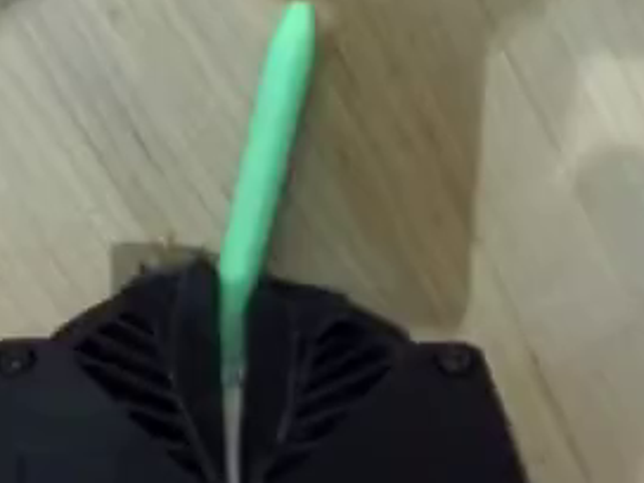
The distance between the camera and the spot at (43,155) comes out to 19.7 cm.
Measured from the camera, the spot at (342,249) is 20.5 cm away.
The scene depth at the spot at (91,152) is 19.6 cm.
